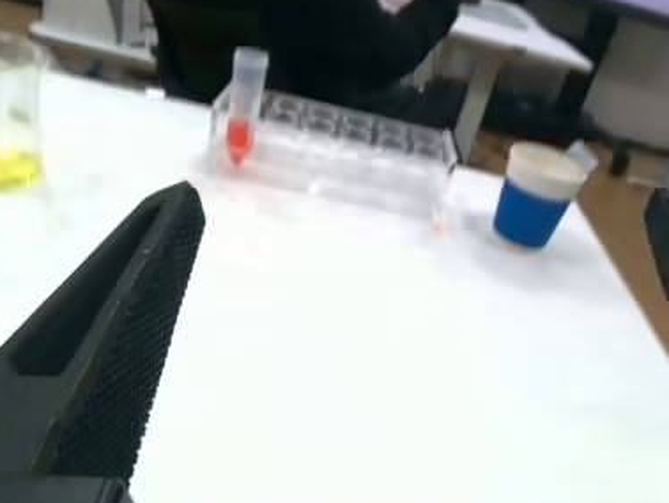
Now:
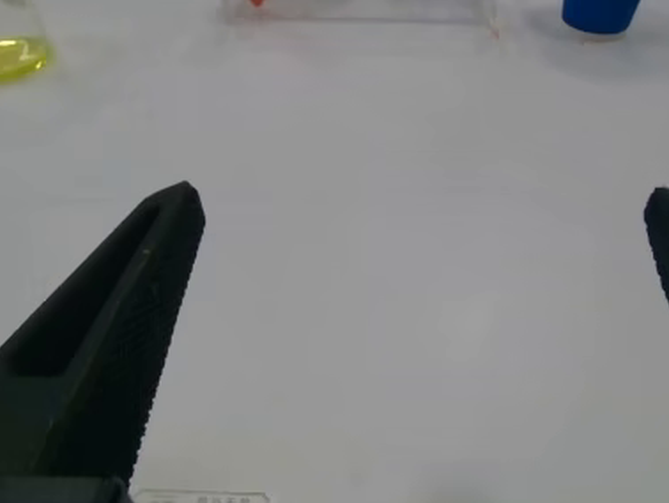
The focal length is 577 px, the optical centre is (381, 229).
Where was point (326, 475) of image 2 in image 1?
out of view
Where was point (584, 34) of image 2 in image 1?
[509, 242]
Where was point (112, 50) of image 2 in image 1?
[98, 178]
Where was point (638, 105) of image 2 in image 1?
[545, 315]
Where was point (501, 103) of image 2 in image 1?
[434, 293]
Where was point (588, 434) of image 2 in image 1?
out of view
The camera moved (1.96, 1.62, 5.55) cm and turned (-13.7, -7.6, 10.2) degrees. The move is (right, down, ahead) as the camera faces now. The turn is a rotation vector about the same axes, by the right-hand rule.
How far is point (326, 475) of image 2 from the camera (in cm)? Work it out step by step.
In image 1: out of view, so can't triangulate
Estimated depth ≈ 22.4 cm
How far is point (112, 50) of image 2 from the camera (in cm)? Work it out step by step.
In image 1: (98, 178)
Lens distortion: small
Corrected for the turn = (98, 178) rotated by (13.7, 7.6, -10.2) degrees = (162, 86)
Shift in x = 162 - 112 = 50 px
Pixels from centre = 162 - 381 = -219 px
Depth = (focal length · move right - pixels from centre · move ahead) / shift = (577 · 1.96 - (-219) · 5.55) / 50 = (1130.92 - (-1215.45)) / 50 = 2346.37 / 50 = 46.9 cm
